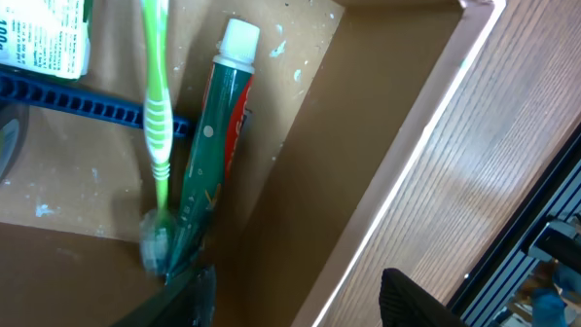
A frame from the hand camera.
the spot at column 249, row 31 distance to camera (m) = 0.158
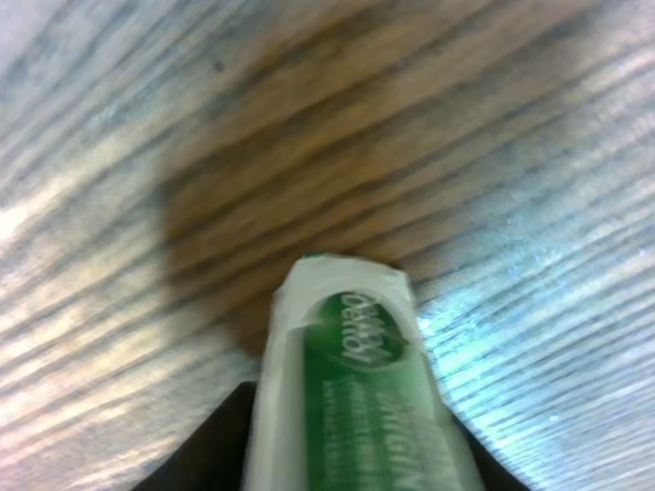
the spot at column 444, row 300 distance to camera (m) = 0.097
